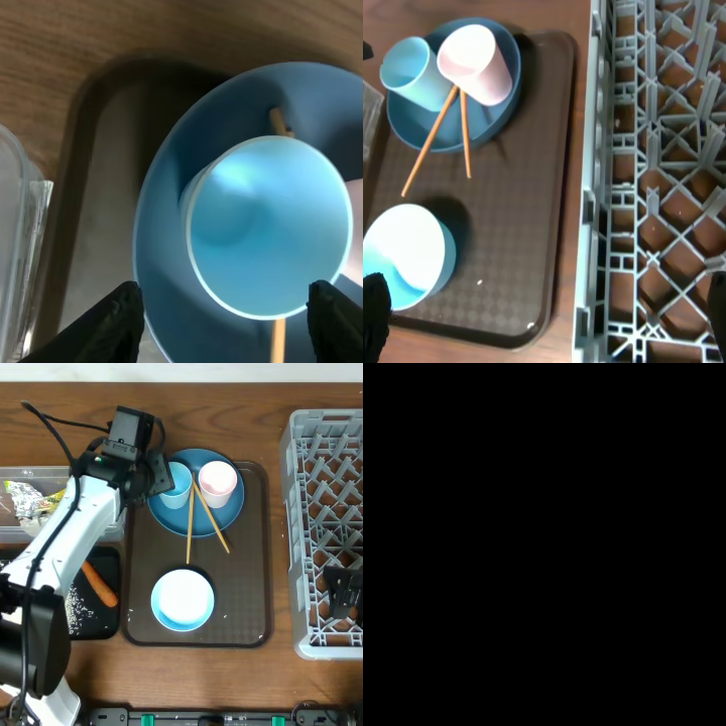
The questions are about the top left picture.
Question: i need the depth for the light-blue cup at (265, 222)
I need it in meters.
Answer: Approximately 0.204 meters

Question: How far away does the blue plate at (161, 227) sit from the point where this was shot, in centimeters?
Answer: Approximately 19.5 centimeters

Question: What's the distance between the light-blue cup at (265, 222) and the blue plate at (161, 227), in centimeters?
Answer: Approximately 6.5 centimeters

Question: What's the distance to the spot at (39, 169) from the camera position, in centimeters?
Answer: Approximately 20.0 centimeters

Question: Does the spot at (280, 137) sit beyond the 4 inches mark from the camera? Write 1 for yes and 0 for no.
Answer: 1

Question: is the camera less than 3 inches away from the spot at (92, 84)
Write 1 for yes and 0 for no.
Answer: 0

